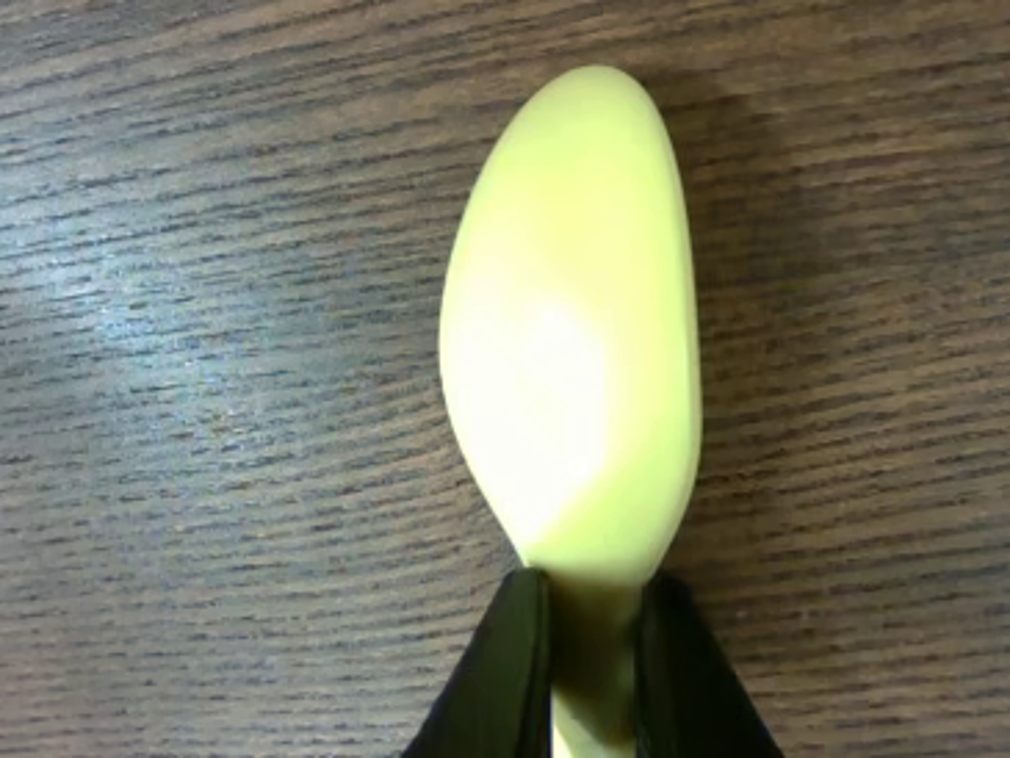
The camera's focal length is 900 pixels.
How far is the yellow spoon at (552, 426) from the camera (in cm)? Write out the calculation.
Physical size: about 2.5 cm
Opposite edges: (455, 426), (698, 426)
Size in pixels = 698 - 455 = 243 px
Depth = focal length * physical size / size in pixels = 900 * 2.5 / 243 = 9.3 cm
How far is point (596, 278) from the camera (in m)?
0.086
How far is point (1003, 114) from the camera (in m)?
0.090
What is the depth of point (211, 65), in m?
0.105
